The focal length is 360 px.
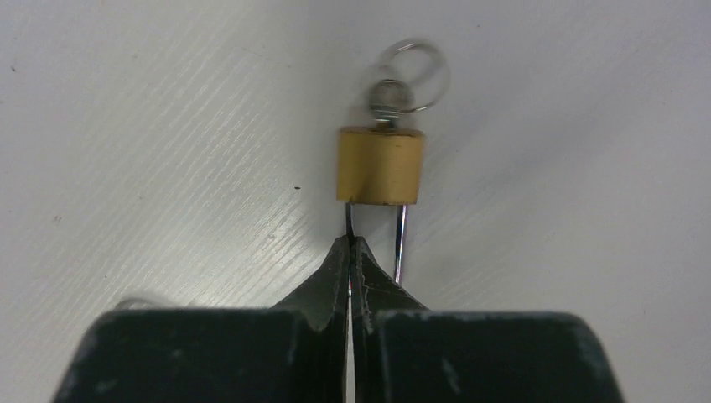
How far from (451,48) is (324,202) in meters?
0.072

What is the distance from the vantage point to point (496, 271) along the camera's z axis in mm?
157

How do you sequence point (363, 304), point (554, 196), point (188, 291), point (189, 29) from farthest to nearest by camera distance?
point (188, 291)
point (554, 196)
point (189, 29)
point (363, 304)

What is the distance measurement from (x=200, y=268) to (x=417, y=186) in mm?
100

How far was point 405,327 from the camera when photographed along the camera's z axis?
0.033 m

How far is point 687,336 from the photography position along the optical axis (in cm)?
17.0

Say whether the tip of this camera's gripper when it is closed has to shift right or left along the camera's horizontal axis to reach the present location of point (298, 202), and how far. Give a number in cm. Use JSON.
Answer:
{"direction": "left", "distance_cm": 2.0}

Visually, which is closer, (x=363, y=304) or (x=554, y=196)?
(x=363, y=304)

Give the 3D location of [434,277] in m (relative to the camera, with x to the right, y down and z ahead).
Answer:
(0.035, 0.033, 0.159)

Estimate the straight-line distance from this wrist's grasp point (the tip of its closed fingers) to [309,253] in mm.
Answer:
18

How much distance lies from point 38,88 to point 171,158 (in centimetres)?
5.0

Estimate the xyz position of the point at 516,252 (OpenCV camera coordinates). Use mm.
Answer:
(69, 21, 153)

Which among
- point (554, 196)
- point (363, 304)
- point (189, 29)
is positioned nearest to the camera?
point (363, 304)

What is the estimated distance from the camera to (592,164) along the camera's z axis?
0.452 feet

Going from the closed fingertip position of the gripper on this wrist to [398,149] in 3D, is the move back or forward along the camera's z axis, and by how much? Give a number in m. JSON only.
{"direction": "back", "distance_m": 0.024}

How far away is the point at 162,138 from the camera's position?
0.444 feet

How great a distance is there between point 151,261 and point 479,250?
14.1 cm

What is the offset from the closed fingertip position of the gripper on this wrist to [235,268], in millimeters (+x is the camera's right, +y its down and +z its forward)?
(-50, 12, 8)

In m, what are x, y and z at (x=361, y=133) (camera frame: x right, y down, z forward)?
(0.003, -0.024, 0.125)

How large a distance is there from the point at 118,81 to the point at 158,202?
0.154 ft

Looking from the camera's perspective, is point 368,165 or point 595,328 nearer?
point 368,165

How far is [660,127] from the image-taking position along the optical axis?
13.2 centimetres

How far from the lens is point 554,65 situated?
124 millimetres

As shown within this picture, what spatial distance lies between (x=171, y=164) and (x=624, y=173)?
0.175 m

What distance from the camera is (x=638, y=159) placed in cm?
13.7

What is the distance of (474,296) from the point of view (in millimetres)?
162
